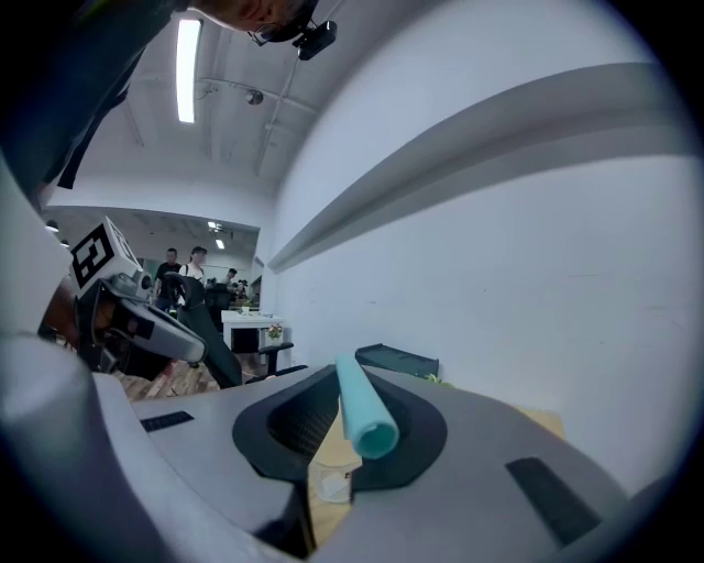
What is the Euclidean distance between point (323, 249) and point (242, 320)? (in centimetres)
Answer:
about 96.5 cm
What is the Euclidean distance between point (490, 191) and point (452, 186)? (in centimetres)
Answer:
about 13.1 cm
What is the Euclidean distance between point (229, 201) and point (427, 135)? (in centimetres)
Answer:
about 291.4 cm
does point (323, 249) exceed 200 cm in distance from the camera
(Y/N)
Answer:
N
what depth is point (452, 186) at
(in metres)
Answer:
about 0.468 m
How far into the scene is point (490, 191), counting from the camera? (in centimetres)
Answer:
about 37.1 cm
